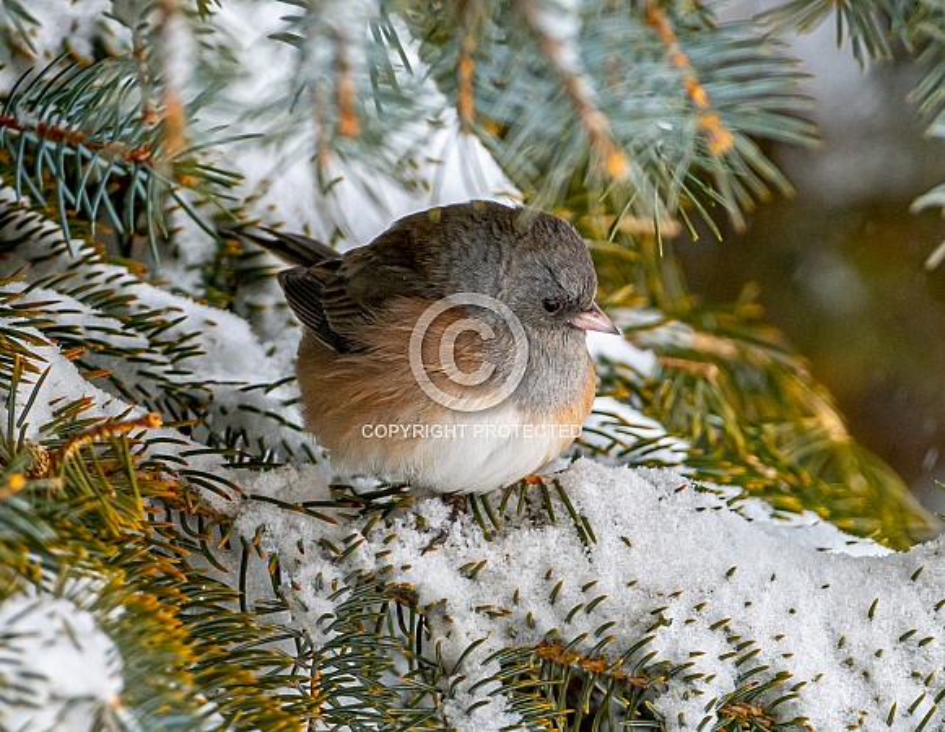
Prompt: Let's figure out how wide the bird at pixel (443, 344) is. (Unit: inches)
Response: 3.4 in

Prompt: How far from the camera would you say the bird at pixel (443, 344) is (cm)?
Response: 42.8 cm

